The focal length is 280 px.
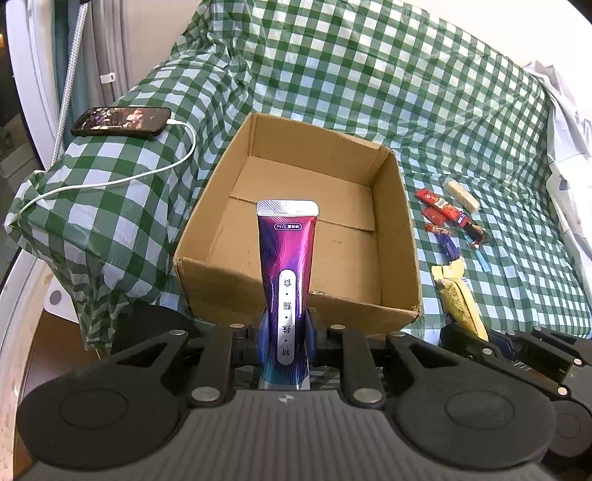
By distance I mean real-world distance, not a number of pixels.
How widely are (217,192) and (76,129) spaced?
25.4 centimetres

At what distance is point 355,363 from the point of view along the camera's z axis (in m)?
0.074

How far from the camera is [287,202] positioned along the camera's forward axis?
0.168 meters

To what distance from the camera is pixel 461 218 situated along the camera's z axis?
56.1 centimetres

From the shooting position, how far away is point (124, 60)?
0.712 metres

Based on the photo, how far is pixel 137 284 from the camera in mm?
306

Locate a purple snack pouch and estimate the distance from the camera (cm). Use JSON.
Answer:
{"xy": [288, 266], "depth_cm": 15.4}

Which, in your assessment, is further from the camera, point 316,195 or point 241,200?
point 316,195

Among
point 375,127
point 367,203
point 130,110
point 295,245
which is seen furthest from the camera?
point 375,127

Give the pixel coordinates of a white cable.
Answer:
(122, 181)

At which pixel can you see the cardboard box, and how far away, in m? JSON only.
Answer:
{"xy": [403, 259], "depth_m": 0.352}

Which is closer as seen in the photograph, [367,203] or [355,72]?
[367,203]

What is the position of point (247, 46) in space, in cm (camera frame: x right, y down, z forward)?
(-10.8, -53.5, 58.5)

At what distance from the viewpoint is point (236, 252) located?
399 mm

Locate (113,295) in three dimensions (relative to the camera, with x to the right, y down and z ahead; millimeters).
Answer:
(-215, 60, 286)

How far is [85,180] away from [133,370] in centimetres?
30.6

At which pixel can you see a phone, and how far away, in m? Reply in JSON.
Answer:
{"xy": [122, 121], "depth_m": 0.326}

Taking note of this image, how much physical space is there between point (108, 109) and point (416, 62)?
2.515ft

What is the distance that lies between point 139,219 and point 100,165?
0.305 ft

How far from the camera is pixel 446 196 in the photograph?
63.4 cm

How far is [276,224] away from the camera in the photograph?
16.2 centimetres
